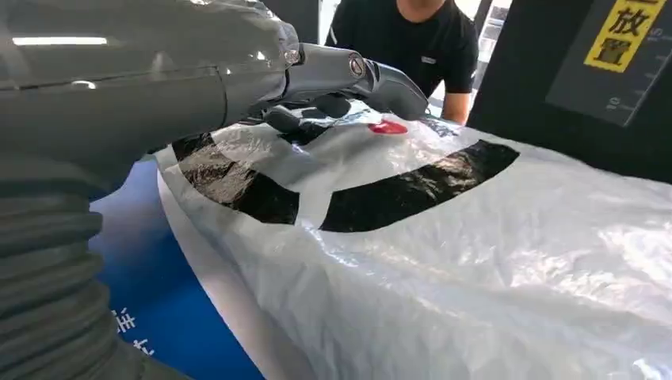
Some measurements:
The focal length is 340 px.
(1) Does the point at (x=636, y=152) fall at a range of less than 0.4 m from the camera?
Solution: yes
